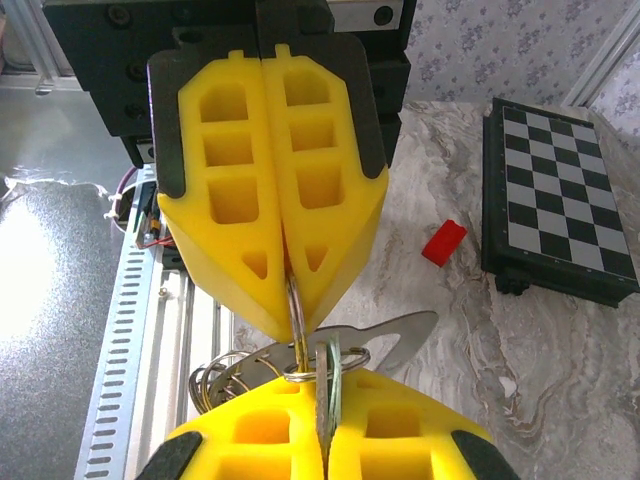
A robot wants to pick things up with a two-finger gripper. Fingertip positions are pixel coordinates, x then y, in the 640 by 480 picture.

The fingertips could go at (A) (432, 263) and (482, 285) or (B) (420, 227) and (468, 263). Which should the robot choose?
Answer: B

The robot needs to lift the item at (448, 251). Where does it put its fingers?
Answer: [[425, 234], [460, 256]]

